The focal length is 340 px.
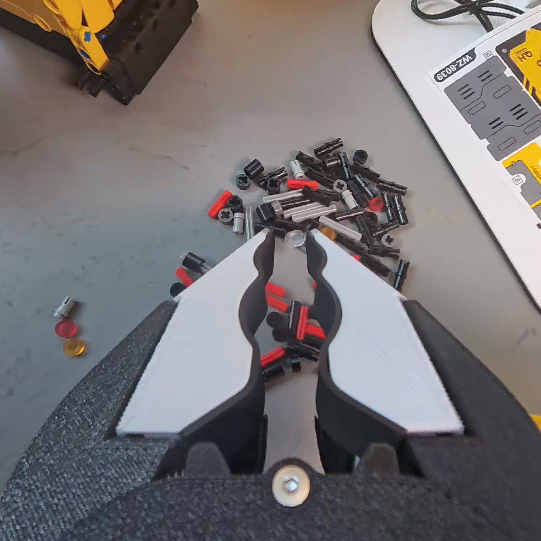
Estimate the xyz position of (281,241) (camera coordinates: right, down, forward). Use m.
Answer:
(0.006, -0.015, 0.173)

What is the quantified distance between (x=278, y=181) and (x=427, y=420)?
0.135 m

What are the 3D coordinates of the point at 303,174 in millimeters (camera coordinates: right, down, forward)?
(18, -50, 175)

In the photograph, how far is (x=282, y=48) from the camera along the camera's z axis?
0.196 m

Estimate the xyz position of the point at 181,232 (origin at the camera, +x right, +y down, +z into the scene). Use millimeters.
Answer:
(-44, -19, 174)

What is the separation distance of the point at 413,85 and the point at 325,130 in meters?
0.059

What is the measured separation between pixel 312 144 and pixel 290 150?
1.3cm

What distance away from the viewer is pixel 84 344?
16.3cm

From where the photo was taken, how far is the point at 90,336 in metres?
0.164

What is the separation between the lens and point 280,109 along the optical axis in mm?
188

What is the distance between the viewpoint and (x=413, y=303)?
9.2 cm

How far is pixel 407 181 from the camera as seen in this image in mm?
181

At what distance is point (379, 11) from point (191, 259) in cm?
18.5

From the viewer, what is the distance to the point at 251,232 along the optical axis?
169 mm

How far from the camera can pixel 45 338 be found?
0.536 feet

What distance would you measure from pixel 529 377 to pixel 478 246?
0.228ft

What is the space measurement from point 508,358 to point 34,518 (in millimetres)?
189

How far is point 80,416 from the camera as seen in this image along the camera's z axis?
0.068 metres
